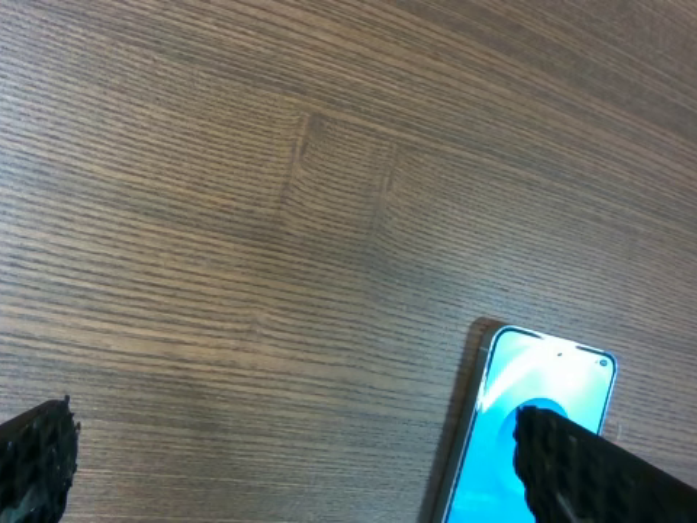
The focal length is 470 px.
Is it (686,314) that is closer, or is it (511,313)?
(511,313)

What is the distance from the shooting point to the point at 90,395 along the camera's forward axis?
0.475 feet

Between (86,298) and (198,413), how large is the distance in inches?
2.12

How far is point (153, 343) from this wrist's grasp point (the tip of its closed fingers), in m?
0.080

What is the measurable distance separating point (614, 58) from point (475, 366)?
154mm

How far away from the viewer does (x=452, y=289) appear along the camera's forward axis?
7.76 inches

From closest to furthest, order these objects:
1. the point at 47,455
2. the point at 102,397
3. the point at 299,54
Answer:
the point at 47,455 → the point at 102,397 → the point at 299,54

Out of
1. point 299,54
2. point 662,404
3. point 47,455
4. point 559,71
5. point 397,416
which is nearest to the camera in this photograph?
point 47,455

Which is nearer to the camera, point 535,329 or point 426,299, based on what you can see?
point 426,299

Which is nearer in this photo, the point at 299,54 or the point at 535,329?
the point at 299,54

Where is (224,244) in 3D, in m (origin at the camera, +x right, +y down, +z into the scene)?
(-0.043, -0.006, 0.160)

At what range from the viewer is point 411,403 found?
0.631 ft

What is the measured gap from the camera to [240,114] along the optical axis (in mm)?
159

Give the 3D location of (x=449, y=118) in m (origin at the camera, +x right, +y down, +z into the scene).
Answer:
(0.040, -0.057, 0.192)

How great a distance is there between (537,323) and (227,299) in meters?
0.138

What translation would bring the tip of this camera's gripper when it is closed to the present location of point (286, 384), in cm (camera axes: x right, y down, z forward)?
(-1.3, 1.1, 7.7)

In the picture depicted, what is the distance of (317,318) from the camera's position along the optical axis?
17.5 cm

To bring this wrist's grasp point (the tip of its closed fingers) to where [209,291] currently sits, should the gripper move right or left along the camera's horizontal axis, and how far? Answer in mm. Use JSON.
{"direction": "left", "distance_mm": 38}

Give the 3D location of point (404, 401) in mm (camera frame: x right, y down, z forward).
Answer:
(22, 56, 191)

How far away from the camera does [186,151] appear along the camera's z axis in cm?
15.3

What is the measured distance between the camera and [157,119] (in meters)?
0.149

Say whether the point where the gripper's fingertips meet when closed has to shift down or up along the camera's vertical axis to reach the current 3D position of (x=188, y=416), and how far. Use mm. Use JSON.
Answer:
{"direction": "down", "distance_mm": 19}

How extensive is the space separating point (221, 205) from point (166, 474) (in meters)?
0.094

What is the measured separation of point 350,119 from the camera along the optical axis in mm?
176

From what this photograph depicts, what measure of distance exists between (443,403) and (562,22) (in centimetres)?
17.1

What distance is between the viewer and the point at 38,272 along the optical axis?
0.137 metres

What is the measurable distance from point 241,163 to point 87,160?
0.161 feet
